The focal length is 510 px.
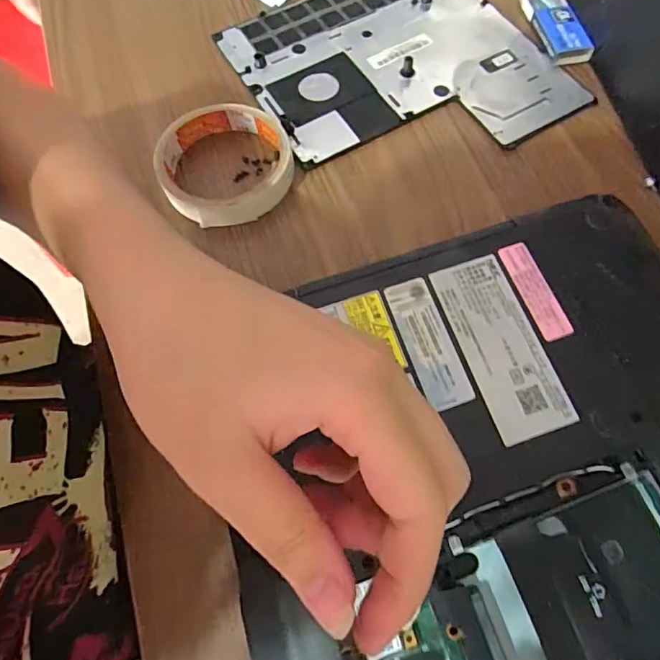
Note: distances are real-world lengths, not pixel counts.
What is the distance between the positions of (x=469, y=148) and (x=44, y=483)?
0.32 m

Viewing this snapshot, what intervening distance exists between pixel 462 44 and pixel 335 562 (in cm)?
39.2

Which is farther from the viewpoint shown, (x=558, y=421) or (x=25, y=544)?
(x=558, y=421)

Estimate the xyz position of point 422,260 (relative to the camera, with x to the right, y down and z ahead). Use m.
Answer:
(0.052, -0.039, 0.274)

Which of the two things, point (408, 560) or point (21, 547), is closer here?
point (408, 560)

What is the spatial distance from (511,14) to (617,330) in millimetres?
300

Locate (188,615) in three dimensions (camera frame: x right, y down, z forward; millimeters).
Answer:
(-68, 138, 262)

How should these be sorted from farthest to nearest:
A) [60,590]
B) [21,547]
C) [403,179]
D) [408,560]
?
1. [403,179]
2. [60,590]
3. [21,547]
4. [408,560]

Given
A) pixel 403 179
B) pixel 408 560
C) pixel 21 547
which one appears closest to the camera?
pixel 408 560

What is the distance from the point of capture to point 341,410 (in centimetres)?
13.4

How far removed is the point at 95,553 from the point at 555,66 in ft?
1.40

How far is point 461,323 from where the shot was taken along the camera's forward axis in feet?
0.86

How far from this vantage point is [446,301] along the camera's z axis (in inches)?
10.45

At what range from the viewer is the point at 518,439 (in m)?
0.24

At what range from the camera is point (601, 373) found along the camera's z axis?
0.25m

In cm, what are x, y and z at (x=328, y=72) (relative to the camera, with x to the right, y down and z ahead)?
(-0.1, -19.8, 37.4)

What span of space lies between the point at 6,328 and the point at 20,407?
1.56 inches

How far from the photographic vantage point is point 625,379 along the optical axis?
9.58 inches

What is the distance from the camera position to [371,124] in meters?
0.35

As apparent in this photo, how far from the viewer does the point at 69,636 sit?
242mm

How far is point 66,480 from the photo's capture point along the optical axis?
22.6 centimetres

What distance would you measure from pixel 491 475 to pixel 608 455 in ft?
0.19

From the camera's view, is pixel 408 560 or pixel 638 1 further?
pixel 638 1
